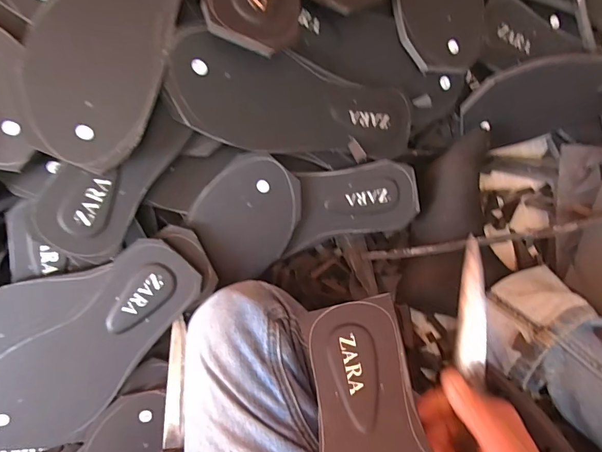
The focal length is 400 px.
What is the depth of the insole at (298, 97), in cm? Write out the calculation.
Edges: (167, 67), (406, 149)
Real size: about 24.9 cm
Apparent size = sqrt((406 - 167)^2 + (149 - 67)^2) = 253 px
Depth = focal length * real size / apparent size = 400 * 24.9 / 253 = 39.4 cm
